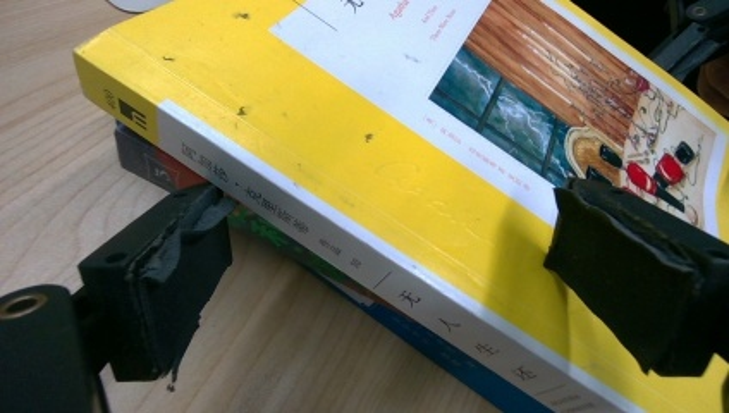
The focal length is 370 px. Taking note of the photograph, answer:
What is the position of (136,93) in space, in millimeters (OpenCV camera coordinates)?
(-49, -24, 80)

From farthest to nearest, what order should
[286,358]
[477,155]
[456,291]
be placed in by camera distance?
1. [286,358]
2. [477,155]
3. [456,291]

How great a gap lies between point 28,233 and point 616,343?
171mm

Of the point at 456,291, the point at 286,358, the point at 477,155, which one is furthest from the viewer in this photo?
the point at 286,358

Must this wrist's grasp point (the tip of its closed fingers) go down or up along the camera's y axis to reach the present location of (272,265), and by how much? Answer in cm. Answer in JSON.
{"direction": "down", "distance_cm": 2.0}

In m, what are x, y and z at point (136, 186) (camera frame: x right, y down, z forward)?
(-0.085, -0.008, 0.138)

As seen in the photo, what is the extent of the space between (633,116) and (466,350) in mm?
119

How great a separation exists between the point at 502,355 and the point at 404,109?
0.065 metres

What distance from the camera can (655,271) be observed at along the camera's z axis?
62 millimetres

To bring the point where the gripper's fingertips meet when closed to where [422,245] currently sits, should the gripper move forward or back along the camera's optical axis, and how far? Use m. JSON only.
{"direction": "back", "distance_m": 0.028}

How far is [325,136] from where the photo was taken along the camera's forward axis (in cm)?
8.9

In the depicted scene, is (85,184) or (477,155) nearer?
(477,155)

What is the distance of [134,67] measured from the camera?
0.083 m

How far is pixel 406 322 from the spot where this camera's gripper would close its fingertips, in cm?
4.2

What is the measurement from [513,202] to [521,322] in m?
0.031

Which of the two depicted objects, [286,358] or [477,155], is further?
[286,358]

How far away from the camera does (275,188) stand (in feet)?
0.264

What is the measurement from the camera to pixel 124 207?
133 millimetres

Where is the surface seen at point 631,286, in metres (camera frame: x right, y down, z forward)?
(0.049, 0.014, 0.067)

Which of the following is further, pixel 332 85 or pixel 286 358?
pixel 286 358

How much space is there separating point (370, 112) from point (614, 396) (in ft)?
0.283

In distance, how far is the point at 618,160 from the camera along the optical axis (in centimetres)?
12.5

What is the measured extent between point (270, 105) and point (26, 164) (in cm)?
10.4

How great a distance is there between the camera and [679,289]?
0.190ft

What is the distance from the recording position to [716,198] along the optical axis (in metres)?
0.137

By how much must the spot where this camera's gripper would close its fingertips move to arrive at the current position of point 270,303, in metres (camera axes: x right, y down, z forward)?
(-0.043, 0.032, 0.019)

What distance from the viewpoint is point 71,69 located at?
15.6 centimetres
